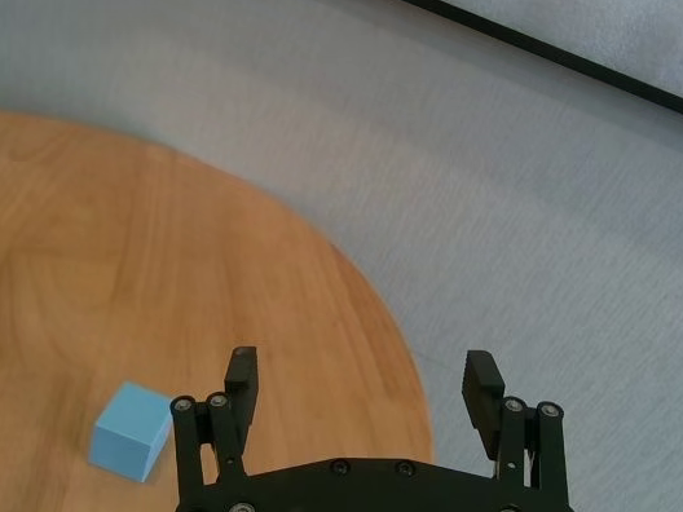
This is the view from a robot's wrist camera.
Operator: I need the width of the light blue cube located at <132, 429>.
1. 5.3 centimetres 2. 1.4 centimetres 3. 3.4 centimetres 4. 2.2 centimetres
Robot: 3
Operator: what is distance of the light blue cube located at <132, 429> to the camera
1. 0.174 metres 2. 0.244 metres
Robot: 2
